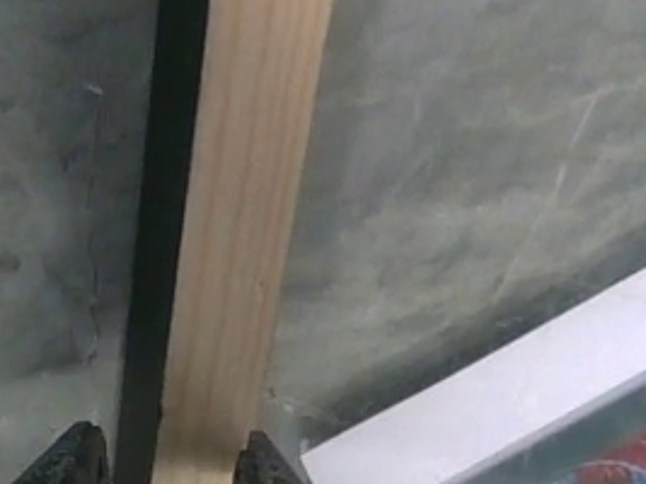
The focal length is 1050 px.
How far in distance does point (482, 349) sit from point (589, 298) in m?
0.022

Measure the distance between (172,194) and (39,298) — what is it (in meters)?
0.029

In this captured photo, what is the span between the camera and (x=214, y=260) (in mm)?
139

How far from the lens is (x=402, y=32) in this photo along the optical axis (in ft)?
0.511

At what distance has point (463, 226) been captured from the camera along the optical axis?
17.8 cm

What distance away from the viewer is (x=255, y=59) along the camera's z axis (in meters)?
0.132

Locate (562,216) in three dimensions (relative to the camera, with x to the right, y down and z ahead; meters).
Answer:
(0.041, -0.004, 0.186)

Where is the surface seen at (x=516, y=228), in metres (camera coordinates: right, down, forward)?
(0.032, -0.002, 0.183)

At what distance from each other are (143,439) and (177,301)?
0.026 meters

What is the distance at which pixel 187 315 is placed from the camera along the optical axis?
141 millimetres

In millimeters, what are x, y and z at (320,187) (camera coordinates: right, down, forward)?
(-1, -8, 163)

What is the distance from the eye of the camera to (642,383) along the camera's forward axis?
8.22 inches

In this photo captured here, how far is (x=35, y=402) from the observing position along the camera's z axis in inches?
6.34

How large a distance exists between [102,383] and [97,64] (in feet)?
0.175

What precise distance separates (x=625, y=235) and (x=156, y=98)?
9.4 cm

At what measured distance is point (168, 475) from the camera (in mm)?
149

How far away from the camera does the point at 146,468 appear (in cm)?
15.1

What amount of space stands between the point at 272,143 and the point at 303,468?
7.5 centimetres
